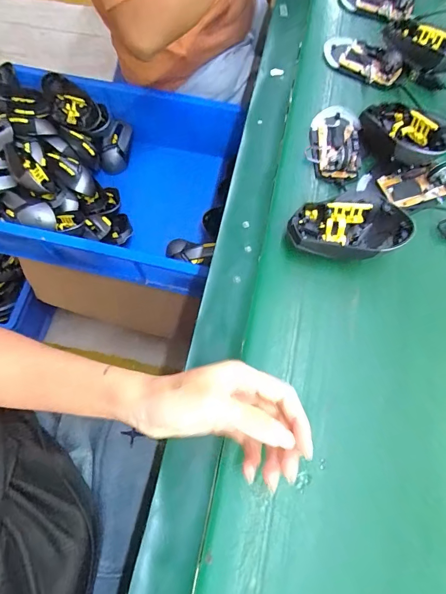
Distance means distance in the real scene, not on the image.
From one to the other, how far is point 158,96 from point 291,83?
36.9 centimetres

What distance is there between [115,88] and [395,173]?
0.611m

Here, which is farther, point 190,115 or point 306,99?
point 190,115

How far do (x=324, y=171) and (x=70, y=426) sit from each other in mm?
410

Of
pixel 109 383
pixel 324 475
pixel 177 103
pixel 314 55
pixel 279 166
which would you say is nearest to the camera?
pixel 109 383

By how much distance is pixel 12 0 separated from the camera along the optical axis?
161.5 cm

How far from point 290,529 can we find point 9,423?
281 millimetres

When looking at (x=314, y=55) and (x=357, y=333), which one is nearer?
(x=357, y=333)

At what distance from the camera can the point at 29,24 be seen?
1.571 metres

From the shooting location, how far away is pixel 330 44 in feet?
1.620

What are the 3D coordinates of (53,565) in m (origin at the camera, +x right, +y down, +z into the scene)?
(-0.145, 0.229, 0.301)

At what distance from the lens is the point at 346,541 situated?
299mm

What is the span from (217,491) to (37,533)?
160 mm

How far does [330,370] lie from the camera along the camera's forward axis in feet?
1.141

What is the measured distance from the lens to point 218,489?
1.001 feet

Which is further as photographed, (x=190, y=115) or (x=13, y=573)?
(x=190, y=115)

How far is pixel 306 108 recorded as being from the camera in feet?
1.504

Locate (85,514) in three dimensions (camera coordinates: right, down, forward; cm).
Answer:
(-12.9, 20.3, 33.0)

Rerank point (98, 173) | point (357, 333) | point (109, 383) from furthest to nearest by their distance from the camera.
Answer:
point (98, 173), point (357, 333), point (109, 383)

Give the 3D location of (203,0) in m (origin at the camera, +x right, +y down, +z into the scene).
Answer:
(-0.028, -0.416, 0.495)

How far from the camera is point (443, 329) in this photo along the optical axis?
1.202 ft

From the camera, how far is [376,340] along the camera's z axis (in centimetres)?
35.8

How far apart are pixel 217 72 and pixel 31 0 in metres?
1.516
